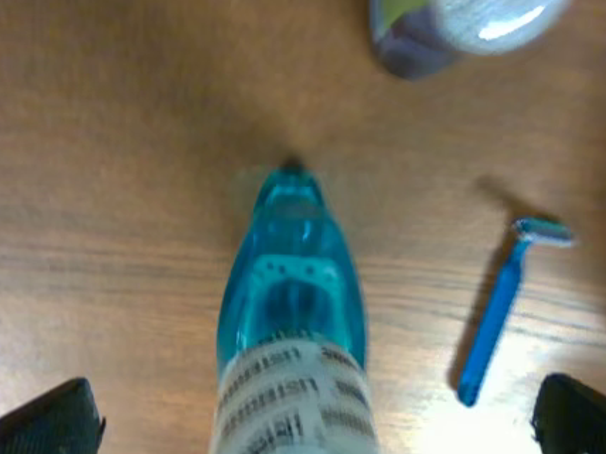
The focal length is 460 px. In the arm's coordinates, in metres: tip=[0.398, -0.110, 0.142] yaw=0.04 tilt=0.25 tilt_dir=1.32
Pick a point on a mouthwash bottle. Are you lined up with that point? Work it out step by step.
Mouthwash bottle: pixel (295, 443)
Where the gripper would land: (318, 401)
Error right in the picture ≈ -0.006 m
Error up in the picture ≈ 0.006 m, after correcting for the viewing angle (in raw pixels, the point is below the landing spot)
Picture right, in the arm's axes = (cos(yaw), sin(yaw)) = (cos(0.04), sin(0.04)) = (0.999, 0.040)
Picture up, in the arm's axes = (-sin(yaw), cos(yaw)) = (-0.040, 0.999)
Move = error right · picture right + error up · picture up = -0.006 · (0.999, 0.040) + 0.006 · (-0.040, 0.999) = (-0.006, 0.006) m
Goal = tip + move = (0.398, -0.110) + (-0.006, 0.006) = (0.392, -0.104) m
Distance to move = √((-0.006)² + 0.006²) = 0.008 m
Lined up (within 0.02 m)? 0.008 < 0.02, so yes
